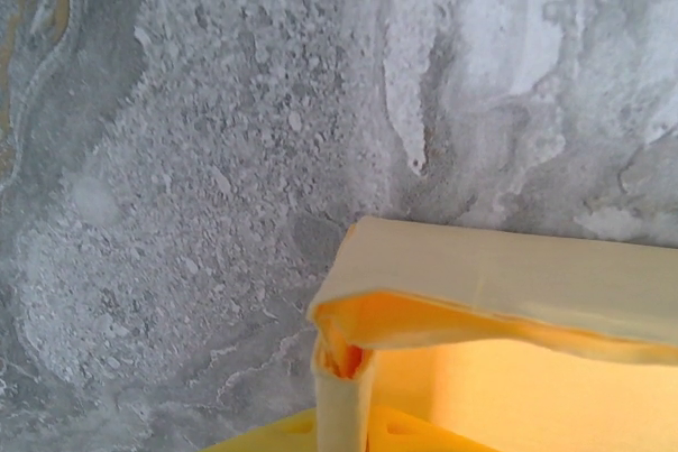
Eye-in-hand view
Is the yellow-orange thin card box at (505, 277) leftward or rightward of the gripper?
To grasp the yellow-orange thin card box at (505, 277), the jaws have to slide right.
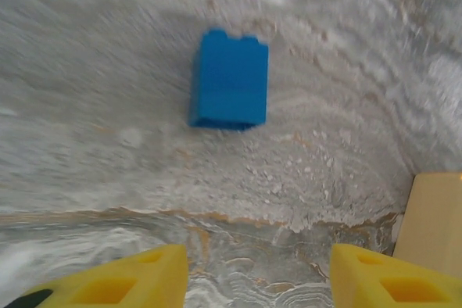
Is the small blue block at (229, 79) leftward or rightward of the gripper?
To grasp the small blue block at (229, 79), the jaws have to slide left.
